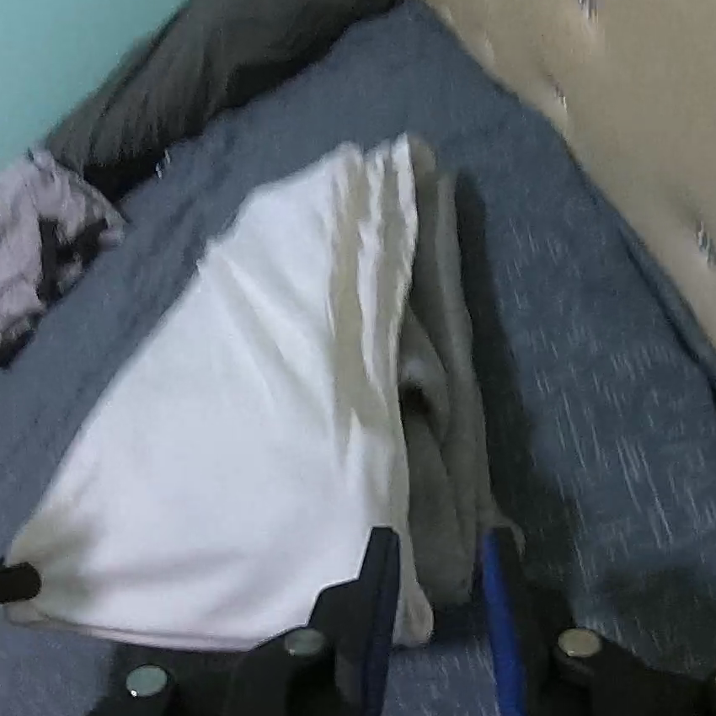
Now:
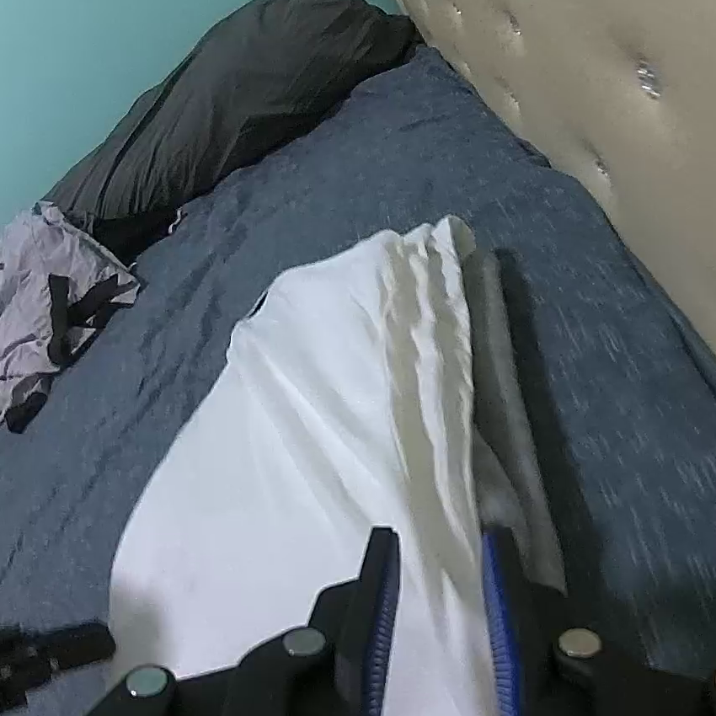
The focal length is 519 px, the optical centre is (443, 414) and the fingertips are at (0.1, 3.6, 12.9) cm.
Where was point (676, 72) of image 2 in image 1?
out of view
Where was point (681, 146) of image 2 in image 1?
[616, 59]
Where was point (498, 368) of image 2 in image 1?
[441, 264]
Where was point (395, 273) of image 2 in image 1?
[350, 180]
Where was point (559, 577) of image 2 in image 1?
[485, 451]
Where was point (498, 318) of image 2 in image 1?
[447, 224]
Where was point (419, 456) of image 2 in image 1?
[350, 325]
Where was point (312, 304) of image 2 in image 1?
[274, 212]
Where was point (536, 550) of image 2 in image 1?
[456, 420]
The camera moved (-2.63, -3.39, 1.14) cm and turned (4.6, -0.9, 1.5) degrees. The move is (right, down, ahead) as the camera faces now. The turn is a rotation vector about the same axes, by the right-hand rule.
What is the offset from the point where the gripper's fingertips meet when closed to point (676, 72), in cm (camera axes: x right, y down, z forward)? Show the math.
In image 1: out of view, so can't triangulate
Depth ≈ 16.0 cm
Right of the camera ≈ 9.4 cm
Down from the camera ≈ -13.9 cm
From the fingertips = (right, down, depth) − fingertips = (9.4, -13.9, 16.0) − (0.1, 3.6, 12.9) = (9.3, -17.5, 3.1) cm
Between the fingers? no
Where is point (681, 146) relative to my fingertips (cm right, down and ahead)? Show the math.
In image 1: (616, 59)
Lens distortion: too large to triangulate
Depth ≈ 19.1 cm
Right of the camera ≈ 10.6 cm
Down from the camera ≈ -12.0 cm
From the fingertips = (right, down, depth) − fingertips = (10.6, -12.0, 19.1) − (0.1, 3.6, 12.9) = (10.5, -15.6, 6.2) cm
Between the fingers? no
